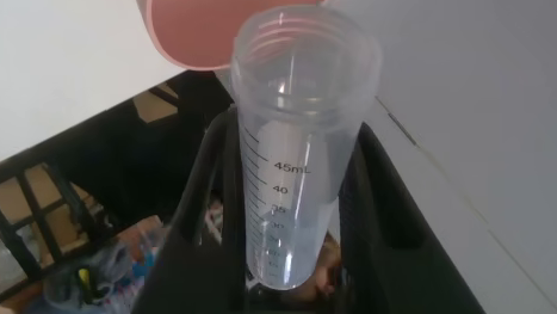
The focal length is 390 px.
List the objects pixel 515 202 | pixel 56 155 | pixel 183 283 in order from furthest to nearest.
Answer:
pixel 56 155 → pixel 515 202 → pixel 183 283

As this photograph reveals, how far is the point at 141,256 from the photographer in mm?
797

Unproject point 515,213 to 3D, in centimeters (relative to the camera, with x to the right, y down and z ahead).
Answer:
(20.1, 4.7, 34.2)

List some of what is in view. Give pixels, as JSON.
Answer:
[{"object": "clear graduated test tube", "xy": [294, 185]}]

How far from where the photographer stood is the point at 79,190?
80.1 cm

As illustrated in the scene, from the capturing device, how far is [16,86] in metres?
0.263

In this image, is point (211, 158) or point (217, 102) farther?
point (217, 102)

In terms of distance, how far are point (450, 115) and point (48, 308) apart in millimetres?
797

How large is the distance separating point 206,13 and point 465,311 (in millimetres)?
247

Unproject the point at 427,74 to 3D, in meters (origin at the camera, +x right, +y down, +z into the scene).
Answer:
(0.129, -0.072, 0.340)

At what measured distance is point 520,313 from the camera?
39.3 cm

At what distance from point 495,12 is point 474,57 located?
39 mm

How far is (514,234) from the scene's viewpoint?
0.354 m

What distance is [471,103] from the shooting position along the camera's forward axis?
31.9cm

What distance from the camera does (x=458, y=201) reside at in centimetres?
38.7

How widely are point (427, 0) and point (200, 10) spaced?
0.175m

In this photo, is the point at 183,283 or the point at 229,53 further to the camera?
the point at 229,53

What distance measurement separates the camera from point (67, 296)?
28.23 inches
